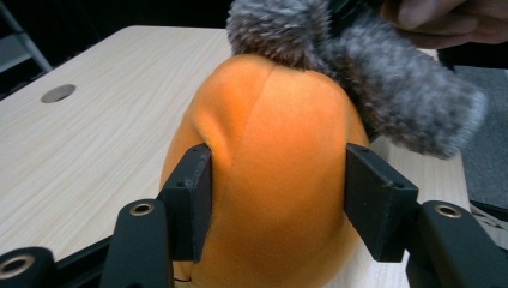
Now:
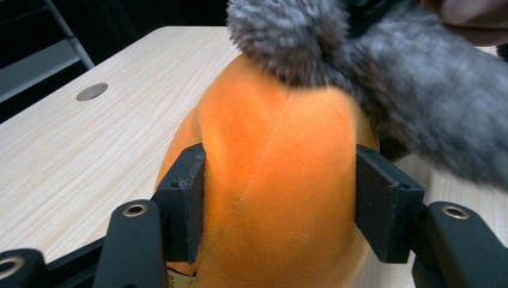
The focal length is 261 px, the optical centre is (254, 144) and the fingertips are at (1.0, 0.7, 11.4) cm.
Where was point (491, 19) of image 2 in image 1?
[434, 27]
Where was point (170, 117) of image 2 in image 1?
[147, 117]
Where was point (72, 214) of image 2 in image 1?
[51, 217]
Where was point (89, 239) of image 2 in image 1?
[73, 241]
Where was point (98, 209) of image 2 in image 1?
[80, 211]
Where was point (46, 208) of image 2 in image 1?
[22, 212]
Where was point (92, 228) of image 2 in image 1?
[75, 230]
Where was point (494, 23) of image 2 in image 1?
[436, 30]
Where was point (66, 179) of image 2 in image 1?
[40, 183]
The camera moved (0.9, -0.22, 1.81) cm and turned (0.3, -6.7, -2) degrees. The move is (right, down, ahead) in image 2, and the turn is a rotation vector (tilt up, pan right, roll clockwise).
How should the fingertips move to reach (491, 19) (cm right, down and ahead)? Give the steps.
In image 1: (434, 27)
Lens distortion: small
Corrected for the turn = (434, 27) rotated by (-0.3, 6.7, 2) degrees = (487, 25)
Disparity in y = 25 - 19 = 6 px, too small to triangulate
Estimated depth ≈ 13.1 cm
Right of the camera = (x - centre x) × depth / focal length = (491 - 254) × 13.1 / 261 = 11.9 cm
Down from the camera = (y - centre y) × depth / focal length = (19 - 144) × 13.1 / 261 = -6.3 cm
Offset = (right, down, depth) - fingertips = (11.9, -6.3, 13.1) - (1.0, 0.7, 11.4) = (10.9, -7.0, 1.7) cm
If I closed now, would that point be between the fingertips? no
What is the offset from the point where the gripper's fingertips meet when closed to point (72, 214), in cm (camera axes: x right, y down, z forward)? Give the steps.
In image 1: (51, 217)
Lens distortion: small
Corrected for the turn = (51, 217) rotated by (-0.3, 6.7, 2) degrees = (94, 207)
Disparity in x = 94 - 72 = 22 px
Pixels from centre = 94 - 254 = -160 px
Depth = (focal length × move right - pixels from centre × move ahead) / disparity = (261 × 0.9 - (-160) × 1.81) / 22 = (234.9 - (-289.6)) / 22 = 524.5 / 22 = 23.8 cm
Right of the camera ≈ -16.7 cm
Down from the camera ≈ 6.5 cm
Offset = (right, down, depth) - fingertips = (-16.7, 6.5, 23.8) - (1.0, 0.7, 11.4) = (-17.7, 5.8, 12.4) cm
If I closed now, would that point be between the fingertips? no
